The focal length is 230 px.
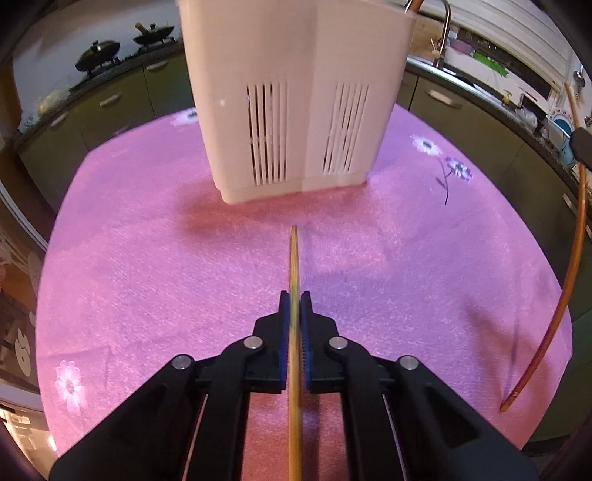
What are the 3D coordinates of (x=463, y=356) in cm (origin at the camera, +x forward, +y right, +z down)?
(11.2, 11.8, 7.9)

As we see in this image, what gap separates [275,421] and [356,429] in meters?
0.077

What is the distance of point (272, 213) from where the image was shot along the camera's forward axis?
175 mm

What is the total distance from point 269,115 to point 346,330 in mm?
137

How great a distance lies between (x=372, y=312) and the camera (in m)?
0.132

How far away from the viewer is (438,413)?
0.041 meters

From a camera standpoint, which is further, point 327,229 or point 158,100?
point 158,100

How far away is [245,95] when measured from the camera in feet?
0.347

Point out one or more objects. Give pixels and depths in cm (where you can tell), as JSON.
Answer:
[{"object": "pink tablecloth", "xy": [148, 259], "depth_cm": 14.6}, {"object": "long orange curve", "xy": [577, 241]}, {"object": "white slotted utensil holder", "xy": [292, 111], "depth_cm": 12.2}, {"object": "pale bamboo chopstick", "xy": [294, 259], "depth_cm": 14.3}]

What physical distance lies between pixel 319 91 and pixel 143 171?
20.8 cm

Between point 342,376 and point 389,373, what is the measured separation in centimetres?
1.7

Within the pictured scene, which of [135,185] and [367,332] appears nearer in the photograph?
[367,332]

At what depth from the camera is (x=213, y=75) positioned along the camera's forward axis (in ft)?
0.294

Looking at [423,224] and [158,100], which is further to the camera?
[158,100]

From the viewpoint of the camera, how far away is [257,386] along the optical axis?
0.063 m

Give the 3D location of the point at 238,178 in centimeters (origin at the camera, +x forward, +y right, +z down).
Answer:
(15.7, -4.0, -4.7)

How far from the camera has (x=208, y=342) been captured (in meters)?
0.118

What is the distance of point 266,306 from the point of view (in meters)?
0.133
